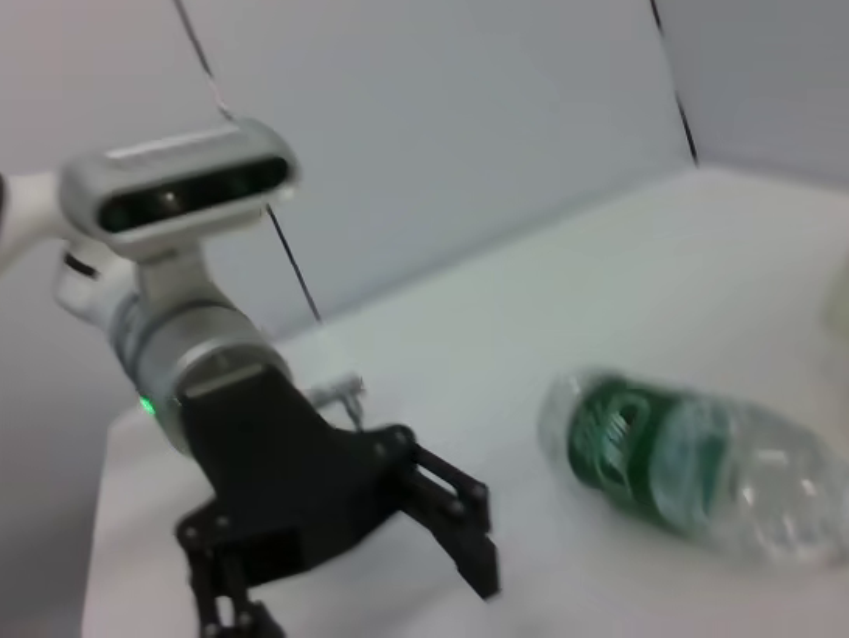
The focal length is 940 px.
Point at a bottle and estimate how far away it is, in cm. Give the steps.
Pixel: (717, 470)
Endpoints: (706, 543), (756, 407)
Apparent size = sqrt((756 - 706)^2 + (543 - 407)^2) = 145 px
True size: about 6.1 cm
Depth = focal length * true size / apparent size = 940 * 6.1 / 145 = 39.5 cm
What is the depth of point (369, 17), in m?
0.817
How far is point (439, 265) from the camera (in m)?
0.896
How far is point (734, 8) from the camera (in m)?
0.772
